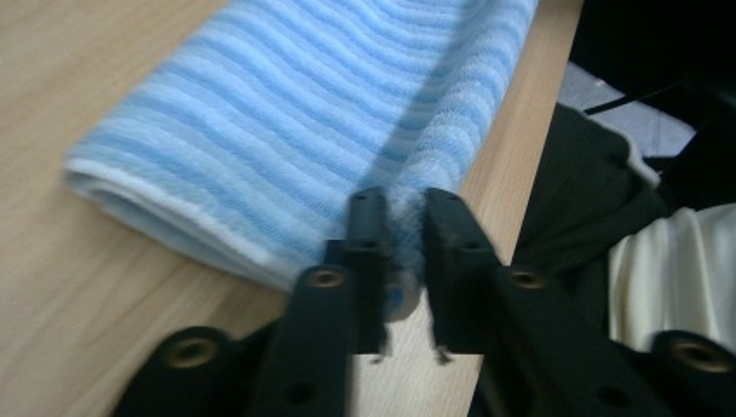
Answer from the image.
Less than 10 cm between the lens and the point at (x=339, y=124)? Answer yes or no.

no

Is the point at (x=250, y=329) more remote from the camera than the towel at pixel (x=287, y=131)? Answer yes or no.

no

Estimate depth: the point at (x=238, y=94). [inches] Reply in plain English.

The point at (x=238, y=94) has a depth from the camera of 6.2 in.

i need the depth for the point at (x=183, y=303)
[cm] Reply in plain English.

From the viewpoint of this photo, the point at (x=183, y=303) is 13.2 cm away.

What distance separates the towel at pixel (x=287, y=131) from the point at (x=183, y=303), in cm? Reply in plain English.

The distance separating the towel at pixel (x=287, y=131) and the point at (x=183, y=303) is roughly 7.9 cm.

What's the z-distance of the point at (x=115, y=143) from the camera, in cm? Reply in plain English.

Relative to the camera, the point at (x=115, y=143) sits at a depth of 12.8 cm.

